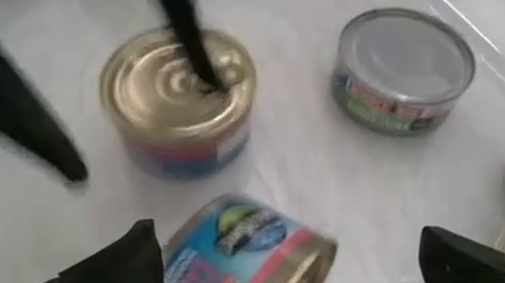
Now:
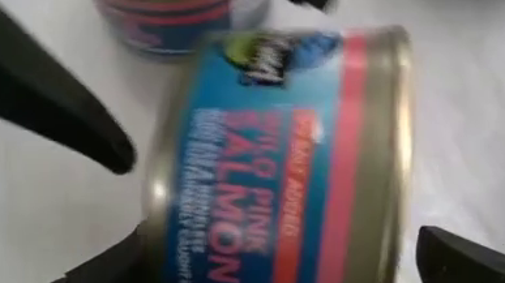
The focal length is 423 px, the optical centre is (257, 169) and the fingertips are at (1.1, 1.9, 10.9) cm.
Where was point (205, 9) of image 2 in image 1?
[199, 150]
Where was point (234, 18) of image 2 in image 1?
[219, 156]
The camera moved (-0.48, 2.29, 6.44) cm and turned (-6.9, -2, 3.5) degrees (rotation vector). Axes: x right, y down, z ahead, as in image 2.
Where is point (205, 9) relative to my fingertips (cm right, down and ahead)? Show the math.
In image 1: (199, 150)
Lens distortion: small
Without the rotation = (199, 150) rotated by (6.9, 2, -3.5) degrees = (211, 102)
Disparity in y = 102 - 9 = 93 px
Pixels from centre = 102 - 169 = -67 px
Depth = (focal length * move down - pixels from centre * move ahead) / disparity = (423 * 2.29 - (-67) * 6.44) / 93 = (968.67 - (-431.48)) / 93 = 1400.15 / 93 = 15.1 cm
Right of the camera = (x - centre x) * depth / focal length = (205 - 257) * 15.1 / 423 = -1.9 cm
Down from the camera = (y - centre y) * depth / focal length = (9 - 169) * 15.1 / 423 = -5.7 cm
Offset = (right, down, depth) - fingertips = (-1.9, -5.7, 15.1) - (1.1, 1.9, 10.9) = (-3.0, -7.6, 4.2) cm
If I closed now, would that point be between the fingertips? no
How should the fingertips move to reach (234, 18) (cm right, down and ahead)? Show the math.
In image 1: (219, 156)
Lens distortion: small
Without the rotation = (219, 156) rotated by (6.9, 2, -3.5) degrees = (231, 107)
Disparity in y = 107 - 18 = 89 px
Pixels from centre = 107 - 169 = -62 px
Depth = (focal length * move down - pixels from centre * move ahead) / disparity = (423 * 2.29 - (-62) * 6.44) / 89 = (968.67 - (-399.28)) / 89 = 1367.95 / 89 = 15.4 cm
Right of the camera = (x - centre x) * depth / focal length = (234 - 257) * 15.4 / 423 = -0.8 cm
Down from the camera = (y - centre y) * depth / focal length = (18 - 169) * 15.4 / 423 = -5.5 cm
Offset = (right, down, depth) - fingertips = (-0.8, -5.5, 15.4) - (1.1, 1.9, 10.9) = (-1.9, -7.4, 4.5) cm
If I closed now, would that point be between the fingertips? no
